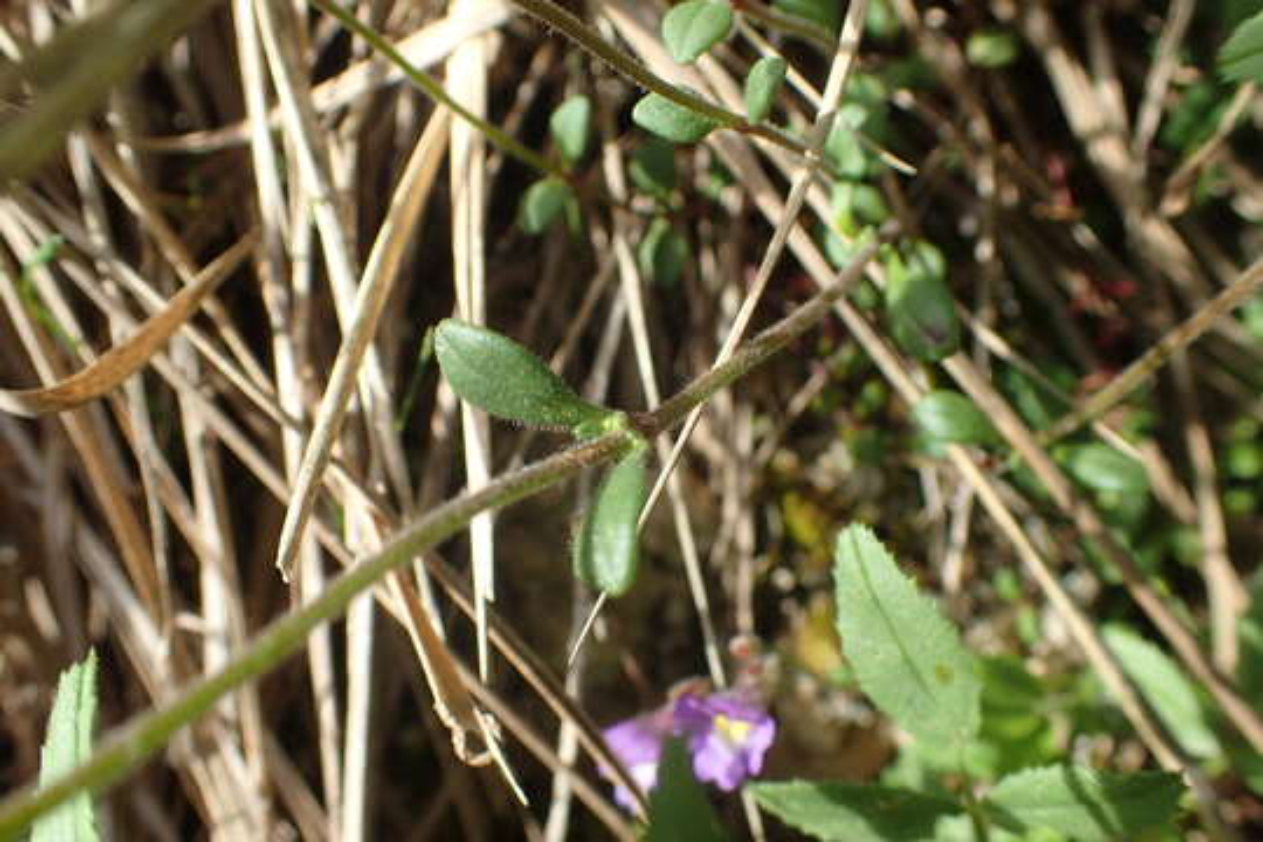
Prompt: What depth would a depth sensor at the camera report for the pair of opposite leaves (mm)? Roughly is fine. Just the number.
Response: 116

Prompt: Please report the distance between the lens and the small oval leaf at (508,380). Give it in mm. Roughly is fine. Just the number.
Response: 117

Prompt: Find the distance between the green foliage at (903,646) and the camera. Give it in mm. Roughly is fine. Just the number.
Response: 128

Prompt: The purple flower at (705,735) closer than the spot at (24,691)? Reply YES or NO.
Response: YES

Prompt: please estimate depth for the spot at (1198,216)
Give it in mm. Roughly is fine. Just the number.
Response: 173

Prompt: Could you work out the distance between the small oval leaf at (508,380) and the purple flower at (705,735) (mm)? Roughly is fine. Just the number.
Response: 49

